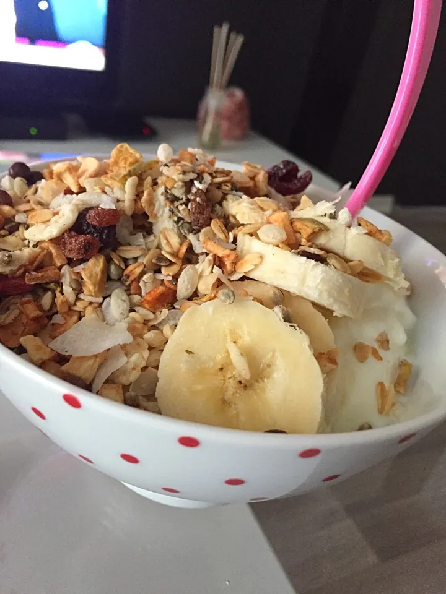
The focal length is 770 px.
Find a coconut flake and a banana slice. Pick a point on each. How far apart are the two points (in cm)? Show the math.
Coconut flake: pixel (91, 337), depth ≈ 16.3 cm
Banana slice: pixel (240, 370), depth ≈ 15.1 cm
Difference across the image ≈ 3.2 cm
Depth difference = 16.3 - 15.1 = 1.2 cm
Total distance = √(difference across the image² + depth difference²) = √(3.2² + 1.2²) = 3.4 cm
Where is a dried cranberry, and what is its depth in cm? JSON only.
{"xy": [288, 178], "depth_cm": 22.1}
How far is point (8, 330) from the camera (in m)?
0.161
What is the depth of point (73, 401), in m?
0.135
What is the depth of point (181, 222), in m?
0.182
